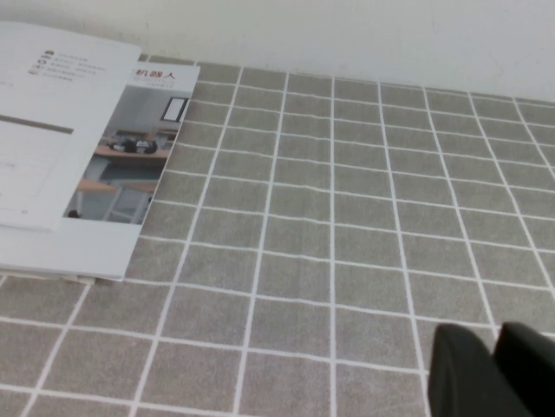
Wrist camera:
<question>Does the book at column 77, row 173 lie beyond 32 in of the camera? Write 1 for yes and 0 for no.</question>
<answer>0</answer>
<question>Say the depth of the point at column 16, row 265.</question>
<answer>The point at column 16, row 265 sits about 12 in away.</answer>
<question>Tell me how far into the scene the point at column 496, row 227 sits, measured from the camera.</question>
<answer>About 16 in from the camera.</answer>
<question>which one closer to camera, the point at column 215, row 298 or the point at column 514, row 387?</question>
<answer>The point at column 514, row 387, I think.</answer>
